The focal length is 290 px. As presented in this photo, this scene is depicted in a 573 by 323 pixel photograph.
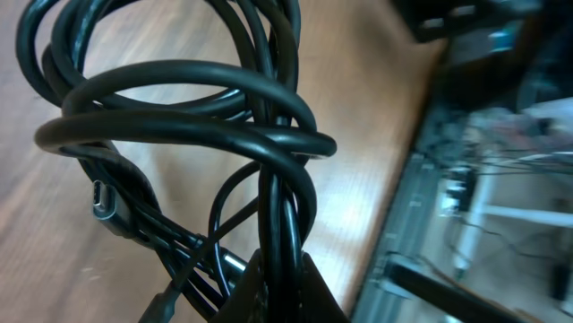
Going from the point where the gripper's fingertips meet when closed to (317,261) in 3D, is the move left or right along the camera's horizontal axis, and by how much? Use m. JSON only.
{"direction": "right", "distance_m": 0.036}

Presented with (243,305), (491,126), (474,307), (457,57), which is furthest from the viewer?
(491,126)

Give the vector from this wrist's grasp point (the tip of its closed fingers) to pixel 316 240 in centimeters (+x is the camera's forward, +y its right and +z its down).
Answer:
(24.3, 3.5, 5.8)

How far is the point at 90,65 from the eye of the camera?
0.268 m

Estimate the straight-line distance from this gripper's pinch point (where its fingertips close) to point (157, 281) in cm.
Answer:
24.2

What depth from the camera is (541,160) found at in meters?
1.102

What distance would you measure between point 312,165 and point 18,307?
0.301 m

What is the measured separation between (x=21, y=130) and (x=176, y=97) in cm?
13.2

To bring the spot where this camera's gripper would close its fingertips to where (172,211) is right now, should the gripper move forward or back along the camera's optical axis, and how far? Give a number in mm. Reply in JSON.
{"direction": "forward", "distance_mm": 194}

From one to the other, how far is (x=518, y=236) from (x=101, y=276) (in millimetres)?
2005

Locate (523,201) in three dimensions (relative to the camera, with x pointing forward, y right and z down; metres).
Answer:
(1.617, 1.323, 0.221)

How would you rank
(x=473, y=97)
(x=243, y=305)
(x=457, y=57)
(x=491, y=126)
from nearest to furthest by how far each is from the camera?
(x=243, y=305) → (x=473, y=97) → (x=457, y=57) → (x=491, y=126)

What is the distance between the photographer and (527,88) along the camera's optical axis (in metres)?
0.271

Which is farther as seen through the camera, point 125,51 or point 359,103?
point 359,103

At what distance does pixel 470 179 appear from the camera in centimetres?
149.0

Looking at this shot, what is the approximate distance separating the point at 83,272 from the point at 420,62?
45.2 centimetres

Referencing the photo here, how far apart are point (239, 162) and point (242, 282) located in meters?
0.245

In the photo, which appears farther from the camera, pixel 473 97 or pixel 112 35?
pixel 473 97

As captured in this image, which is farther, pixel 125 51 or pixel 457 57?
pixel 457 57

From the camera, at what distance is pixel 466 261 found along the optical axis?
1.483 m

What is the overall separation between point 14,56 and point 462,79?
1.477ft

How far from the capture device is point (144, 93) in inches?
11.10

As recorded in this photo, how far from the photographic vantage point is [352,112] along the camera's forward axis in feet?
1.166

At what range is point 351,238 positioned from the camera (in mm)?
353

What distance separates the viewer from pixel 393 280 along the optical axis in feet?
1.128

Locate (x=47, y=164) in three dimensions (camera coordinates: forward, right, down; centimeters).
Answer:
(25.7, -21.4, 0.2)

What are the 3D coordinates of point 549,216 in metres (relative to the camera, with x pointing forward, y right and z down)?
(1.220, 1.108, 0.231)
